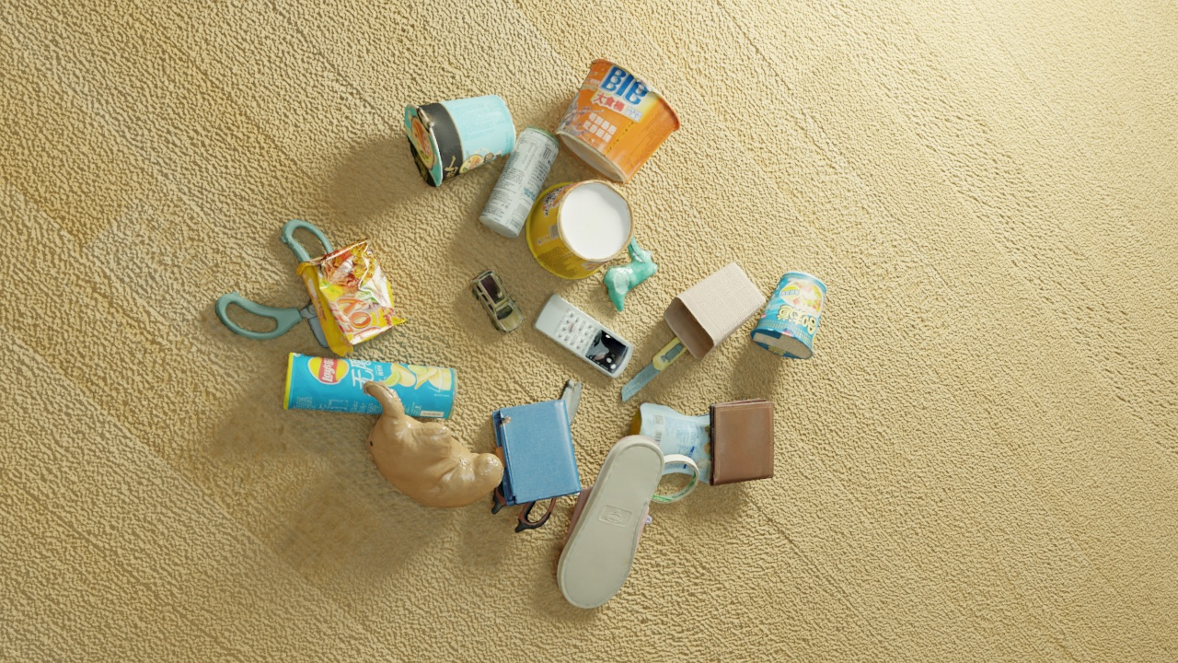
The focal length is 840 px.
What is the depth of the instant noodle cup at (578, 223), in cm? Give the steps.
Edges: (525, 230), (631, 230)
True size parallel to the image plane ~ 14.6 cm
Size in the image = 631 - 525 = 106 px
Depth = focal length * true size / size in the image = 840 * 14.6 / 106 = 115.7 cm
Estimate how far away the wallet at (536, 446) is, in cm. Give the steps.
Edges: (524, 404), (542, 500)
True size parallel to the image plane ~ 13.2 cm
Size in the image = sqrt((542 - 524)**2 + (500 - 404)**2) = 98 px
Depth = focal length * true size / size in the image = 840 * 13.2 / 98 = 113.1 cm
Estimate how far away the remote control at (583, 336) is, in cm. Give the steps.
Edges: (542, 307), (627, 364)
True size parallel to the image plane ~ 14.6 cm
Size in the image = sqrt((627 - 542)**2 + (364 - 307)**2) = 102 px
Depth = focal length * true size / size in the image = 840 * 14.6 / 102 = 120.2 cm
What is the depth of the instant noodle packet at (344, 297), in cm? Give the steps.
Edges: (332, 251), (370, 338)
True size parallel to the image plane ~ 12.2 cm
Size in the image = sqrt((370 - 332)**2 + (338 - 251)**2) = 95 px
Depth = focal length * true size / size in the image = 840 * 12.2 / 95 = 107.9 cm
